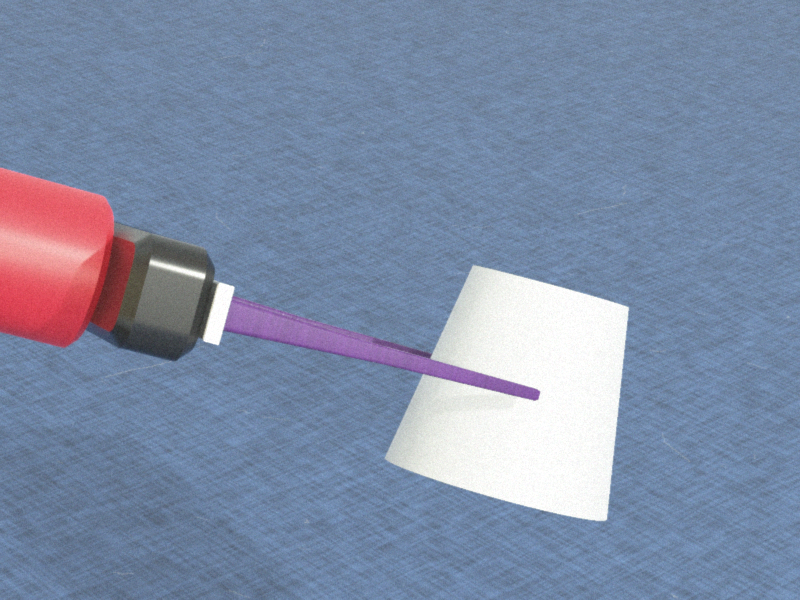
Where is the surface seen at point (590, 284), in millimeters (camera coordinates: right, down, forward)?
(113, -9, 1319)

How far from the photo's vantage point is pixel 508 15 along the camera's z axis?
5.859ft

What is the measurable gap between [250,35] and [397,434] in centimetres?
92.1

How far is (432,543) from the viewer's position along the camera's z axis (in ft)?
3.426

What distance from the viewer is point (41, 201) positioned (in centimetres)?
75.3

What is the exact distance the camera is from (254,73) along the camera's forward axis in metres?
1.632

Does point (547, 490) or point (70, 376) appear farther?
point (70, 376)

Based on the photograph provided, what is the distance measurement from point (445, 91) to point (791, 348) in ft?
1.464

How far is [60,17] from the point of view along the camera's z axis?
1.730 metres

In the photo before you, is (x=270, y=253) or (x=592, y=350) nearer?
(x=592, y=350)

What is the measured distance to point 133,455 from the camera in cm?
110.8

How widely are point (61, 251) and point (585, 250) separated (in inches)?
25.85

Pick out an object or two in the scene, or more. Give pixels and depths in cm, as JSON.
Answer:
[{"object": "cup", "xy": [514, 431], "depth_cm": 80.0}]

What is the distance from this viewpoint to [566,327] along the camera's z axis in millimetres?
807

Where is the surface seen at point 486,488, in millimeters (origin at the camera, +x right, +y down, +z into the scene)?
(31, 68, 797)

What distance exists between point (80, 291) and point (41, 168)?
70.9 cm

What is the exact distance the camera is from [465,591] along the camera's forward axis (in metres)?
1.008

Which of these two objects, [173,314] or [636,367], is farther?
[636,367]
